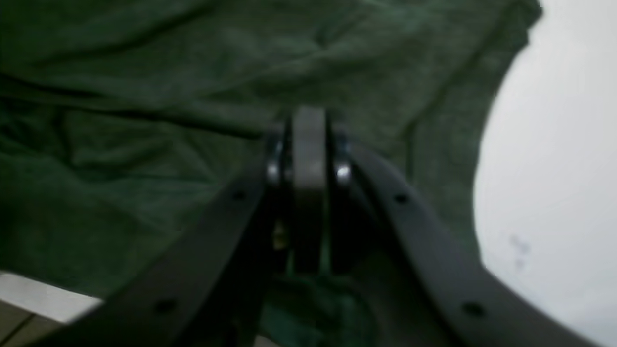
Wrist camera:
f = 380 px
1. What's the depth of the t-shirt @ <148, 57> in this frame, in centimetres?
It's about 20.3 cm away.
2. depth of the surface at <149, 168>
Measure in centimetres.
20.9 cm, roughly.
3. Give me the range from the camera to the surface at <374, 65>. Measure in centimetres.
The camera is 18.8 cm from the surface at <374, 65>.
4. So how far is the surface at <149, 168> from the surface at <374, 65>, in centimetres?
~13.0 cm
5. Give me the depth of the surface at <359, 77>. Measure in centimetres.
That's 18.9 cm.
